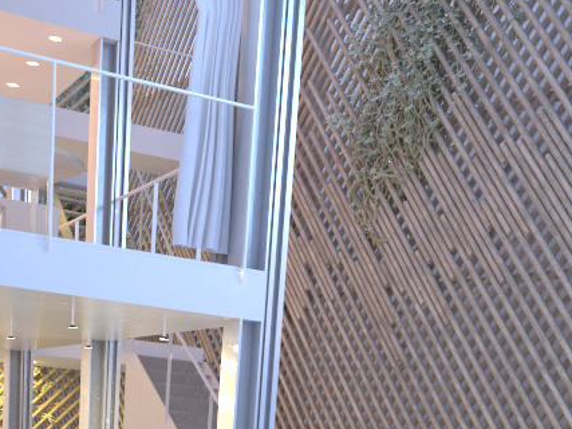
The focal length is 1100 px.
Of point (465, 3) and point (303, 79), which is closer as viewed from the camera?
point (465, 3)

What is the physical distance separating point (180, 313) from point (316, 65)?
3.66m

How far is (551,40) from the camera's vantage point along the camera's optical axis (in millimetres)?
5635

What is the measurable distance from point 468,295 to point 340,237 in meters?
1.24

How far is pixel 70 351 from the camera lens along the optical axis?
7.64 metres

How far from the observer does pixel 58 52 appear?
619 cm

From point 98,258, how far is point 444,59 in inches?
116

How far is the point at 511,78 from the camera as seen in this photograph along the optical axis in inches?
229

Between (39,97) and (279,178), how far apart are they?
321 cm

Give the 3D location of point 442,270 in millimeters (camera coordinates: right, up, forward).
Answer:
(793, -266, 5962)

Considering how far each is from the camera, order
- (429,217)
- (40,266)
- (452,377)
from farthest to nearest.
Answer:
(429,217), (452,377), (40,266)

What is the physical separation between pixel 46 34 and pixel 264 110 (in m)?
2.07

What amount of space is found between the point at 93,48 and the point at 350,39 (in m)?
1.60

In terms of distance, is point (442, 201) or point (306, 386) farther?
point (306, 386)

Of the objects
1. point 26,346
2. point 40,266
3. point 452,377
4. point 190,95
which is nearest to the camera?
point 40,266

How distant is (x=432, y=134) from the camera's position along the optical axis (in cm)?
634

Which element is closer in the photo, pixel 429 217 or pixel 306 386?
pixel 429 217

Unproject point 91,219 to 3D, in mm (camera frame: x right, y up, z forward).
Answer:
(-930, -40, 5789)

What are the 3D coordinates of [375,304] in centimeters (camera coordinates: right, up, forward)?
(49, -47, 639)

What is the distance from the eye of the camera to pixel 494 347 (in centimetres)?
550

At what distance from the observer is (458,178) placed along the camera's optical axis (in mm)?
5988

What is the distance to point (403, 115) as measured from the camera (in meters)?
6.47

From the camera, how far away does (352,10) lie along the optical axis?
7.19 metres
